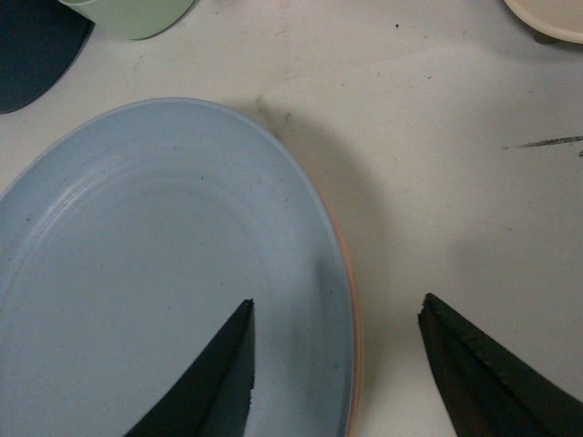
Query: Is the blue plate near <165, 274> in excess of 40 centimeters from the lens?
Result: no
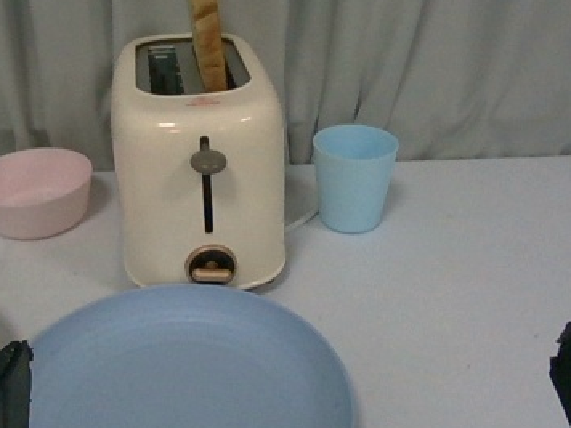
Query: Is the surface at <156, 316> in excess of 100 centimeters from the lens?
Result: no
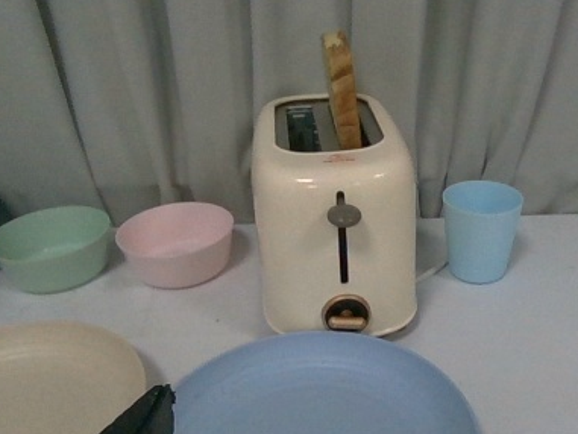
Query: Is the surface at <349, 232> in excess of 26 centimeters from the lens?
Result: yes
